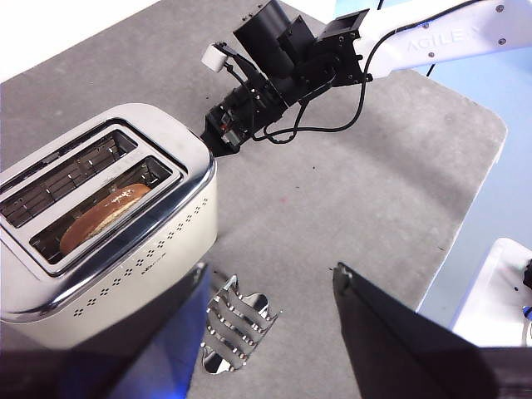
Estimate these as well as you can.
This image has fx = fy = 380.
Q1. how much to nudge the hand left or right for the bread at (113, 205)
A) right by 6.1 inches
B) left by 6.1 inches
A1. B

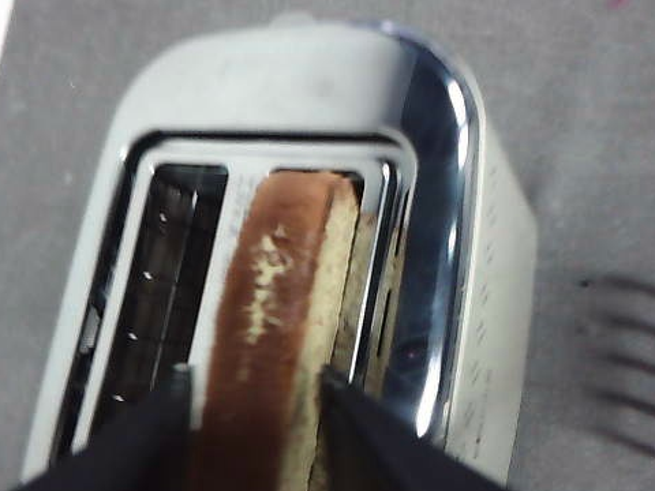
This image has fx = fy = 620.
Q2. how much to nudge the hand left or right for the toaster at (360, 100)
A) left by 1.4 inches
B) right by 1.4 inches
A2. B

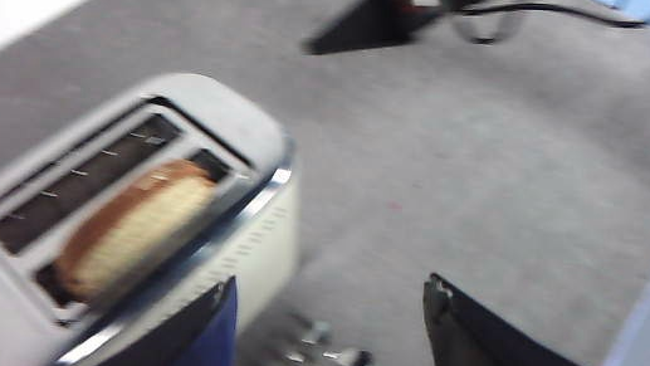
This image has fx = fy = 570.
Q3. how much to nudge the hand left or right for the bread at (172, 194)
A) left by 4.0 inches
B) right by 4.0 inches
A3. A

